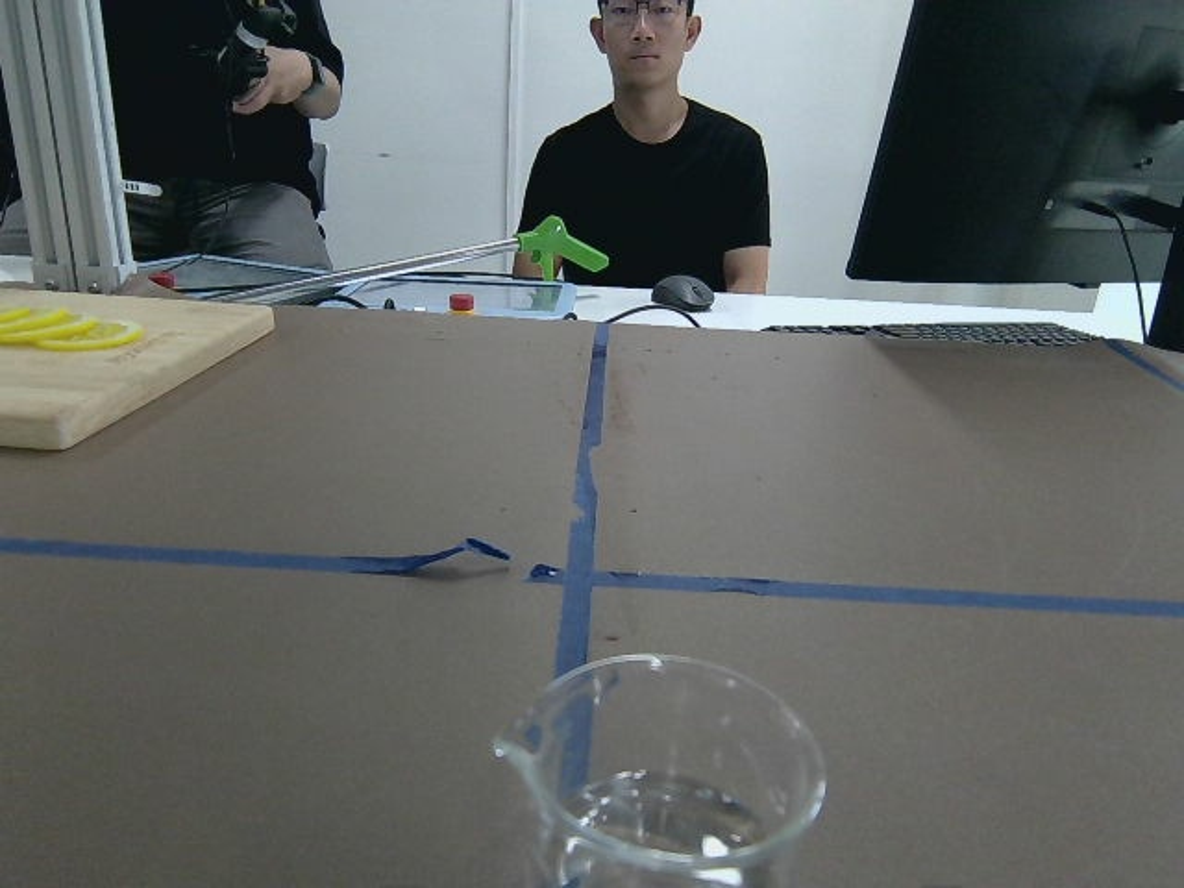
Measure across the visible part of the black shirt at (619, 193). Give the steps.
Actual size ≈ 46.9 cm
Edges: (527, 191), (769, 197)
Apparent size = √((769 - 527)² + (197 - 191)²) = 242 px
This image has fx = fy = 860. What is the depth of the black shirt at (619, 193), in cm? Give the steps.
Distance = focal length × actual size / apparent size = 860 × 46.9 / 242 = 166.7 cm
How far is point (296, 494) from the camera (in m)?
0.364
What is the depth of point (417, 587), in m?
0.300
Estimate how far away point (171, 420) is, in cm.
43.6
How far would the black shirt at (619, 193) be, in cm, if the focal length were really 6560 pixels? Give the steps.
Distance = focal length × actual size / apparent size = 6560 × 46.9 / 242 = 1271.3 cm
